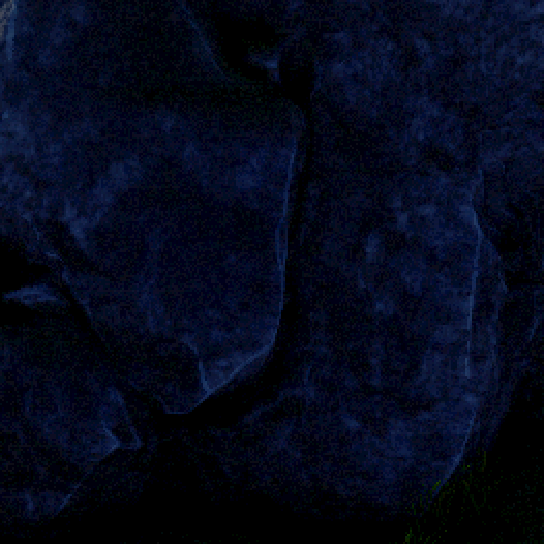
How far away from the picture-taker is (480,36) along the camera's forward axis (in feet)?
20.9

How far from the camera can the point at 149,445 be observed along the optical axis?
603cm

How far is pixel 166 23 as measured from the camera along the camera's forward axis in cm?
589

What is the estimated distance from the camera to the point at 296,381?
624 cm

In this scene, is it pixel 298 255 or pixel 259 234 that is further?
pixel 298 255

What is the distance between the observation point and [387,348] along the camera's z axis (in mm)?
6310

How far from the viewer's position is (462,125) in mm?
6367

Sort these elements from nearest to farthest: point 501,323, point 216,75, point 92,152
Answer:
point 92,152 < point 216,75 < point 501,323

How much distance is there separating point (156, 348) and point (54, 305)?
3.14ft

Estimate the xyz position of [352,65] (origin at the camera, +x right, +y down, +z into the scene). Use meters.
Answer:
(0.66, -1.83, 6.28)

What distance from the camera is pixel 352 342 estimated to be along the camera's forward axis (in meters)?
6.25

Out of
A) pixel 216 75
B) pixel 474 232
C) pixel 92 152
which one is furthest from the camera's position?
pixel 474 232

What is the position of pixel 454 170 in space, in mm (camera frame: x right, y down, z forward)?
(1552, -880, 6365)

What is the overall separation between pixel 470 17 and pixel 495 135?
1.05m

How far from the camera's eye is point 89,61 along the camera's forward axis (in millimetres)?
5654

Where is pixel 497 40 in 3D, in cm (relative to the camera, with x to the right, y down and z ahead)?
(189, -200, 640)

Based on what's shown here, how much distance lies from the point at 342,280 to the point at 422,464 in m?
1.88

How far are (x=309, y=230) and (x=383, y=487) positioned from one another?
2489mm

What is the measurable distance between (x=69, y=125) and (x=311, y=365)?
3053 millimetres

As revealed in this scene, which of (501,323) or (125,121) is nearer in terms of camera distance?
(125,121)

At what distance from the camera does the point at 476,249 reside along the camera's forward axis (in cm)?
643

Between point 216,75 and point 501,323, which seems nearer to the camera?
point 216,75

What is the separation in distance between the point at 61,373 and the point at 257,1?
3862mm
